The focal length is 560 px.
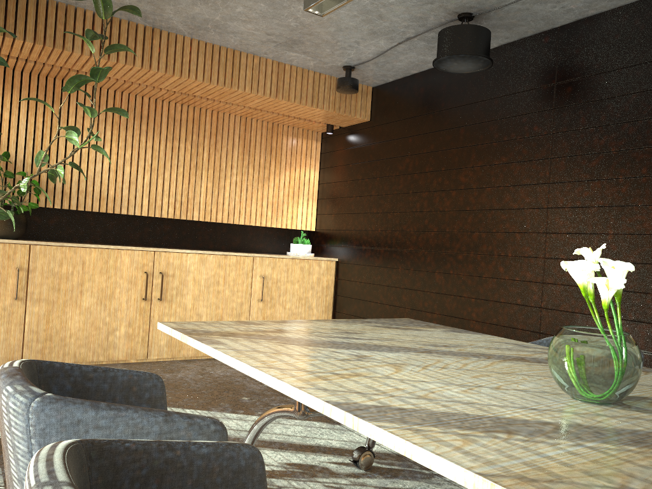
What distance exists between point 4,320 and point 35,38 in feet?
8.82

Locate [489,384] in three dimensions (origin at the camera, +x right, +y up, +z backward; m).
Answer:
(0.60, -0.52, -2.08)

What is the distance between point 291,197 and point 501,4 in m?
4.01

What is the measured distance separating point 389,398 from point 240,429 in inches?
107

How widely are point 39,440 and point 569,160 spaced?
453 centimetres

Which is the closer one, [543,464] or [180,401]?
[543,464]

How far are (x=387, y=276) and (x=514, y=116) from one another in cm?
236

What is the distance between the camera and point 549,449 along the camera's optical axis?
1393 mm

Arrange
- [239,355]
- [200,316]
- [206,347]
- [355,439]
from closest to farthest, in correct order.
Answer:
[239,355] → [206,347] → [355,439] → [200,316]

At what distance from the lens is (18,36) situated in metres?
5.03

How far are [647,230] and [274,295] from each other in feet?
14.0

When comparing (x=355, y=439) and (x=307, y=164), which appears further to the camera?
(x=307, y=164)

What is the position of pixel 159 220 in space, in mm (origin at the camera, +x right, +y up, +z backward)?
(-2095, 300, -7105)

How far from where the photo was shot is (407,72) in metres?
6.56

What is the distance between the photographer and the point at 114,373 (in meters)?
2.20

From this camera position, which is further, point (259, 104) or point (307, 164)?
point (307, 164)

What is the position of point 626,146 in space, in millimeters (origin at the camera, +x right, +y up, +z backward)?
(2353, 764, -4416)

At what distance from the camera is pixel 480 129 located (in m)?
5.68

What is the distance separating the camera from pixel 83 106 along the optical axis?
3.77 meters

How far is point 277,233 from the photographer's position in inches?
317

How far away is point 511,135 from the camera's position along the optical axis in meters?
5.35

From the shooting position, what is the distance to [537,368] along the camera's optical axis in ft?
8.02

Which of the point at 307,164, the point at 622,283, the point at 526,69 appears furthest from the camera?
the point at 307,164
